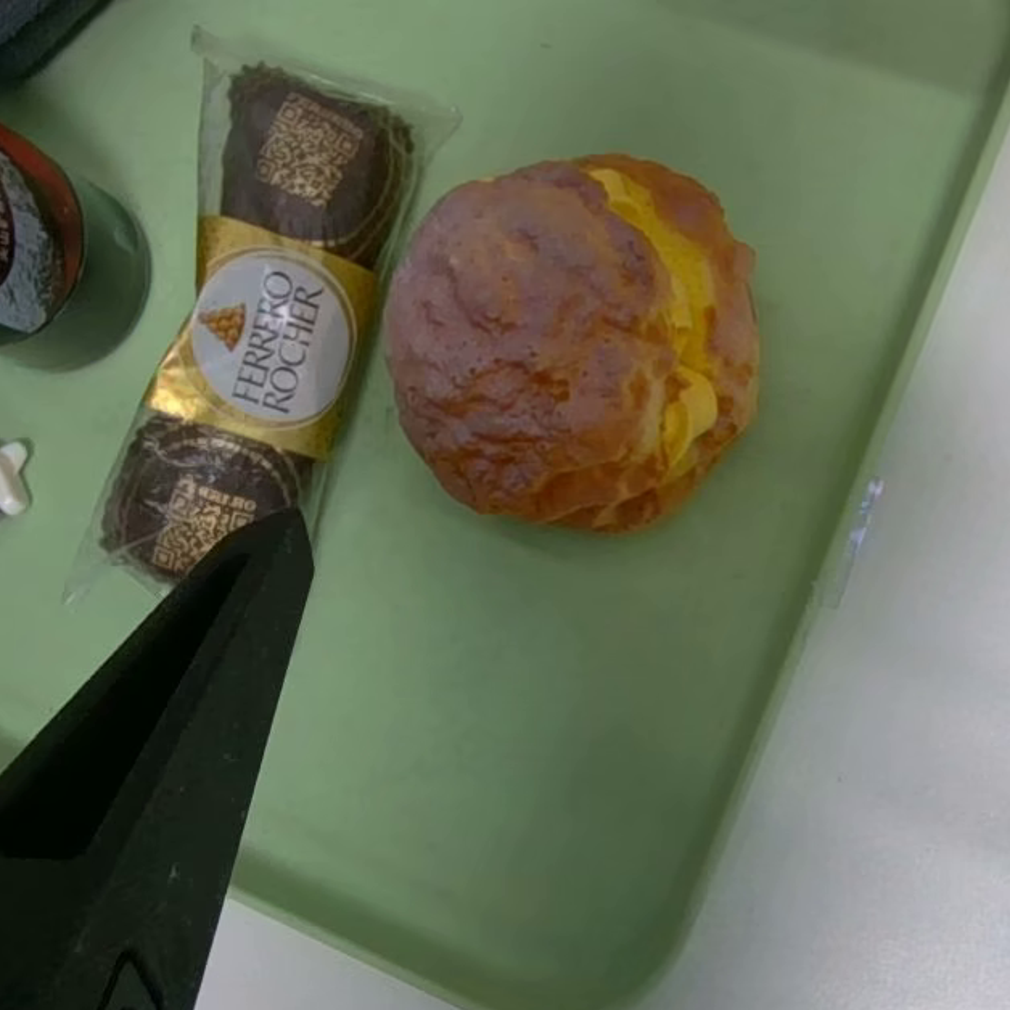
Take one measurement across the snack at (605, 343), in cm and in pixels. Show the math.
True size ≈ 7.1 cm
Edge pixels: (389, 360), (756, 332)
Apparent size = √((756 - 389)² + (360 - 332)²) = 368 px
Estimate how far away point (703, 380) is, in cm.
19.9
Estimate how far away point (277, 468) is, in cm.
22.2
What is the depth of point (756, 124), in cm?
23.8
